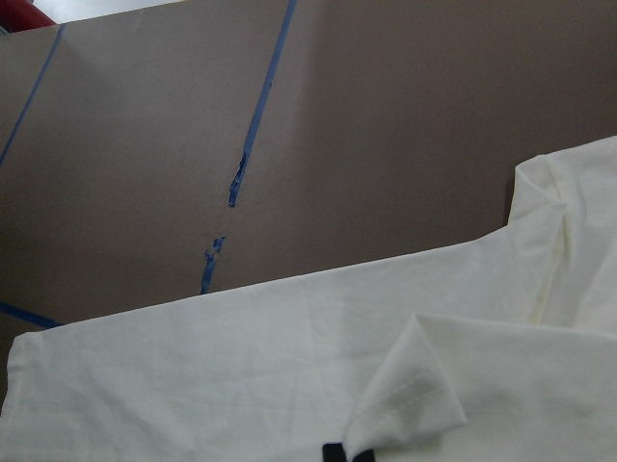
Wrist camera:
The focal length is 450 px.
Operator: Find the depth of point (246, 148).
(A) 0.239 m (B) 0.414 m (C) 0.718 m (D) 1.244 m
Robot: B
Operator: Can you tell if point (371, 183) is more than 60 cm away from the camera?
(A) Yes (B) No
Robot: B
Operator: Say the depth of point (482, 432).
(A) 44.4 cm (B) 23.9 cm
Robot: B
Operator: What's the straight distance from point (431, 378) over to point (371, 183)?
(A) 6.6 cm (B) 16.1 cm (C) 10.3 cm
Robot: B
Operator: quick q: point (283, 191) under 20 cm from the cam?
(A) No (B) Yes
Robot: A
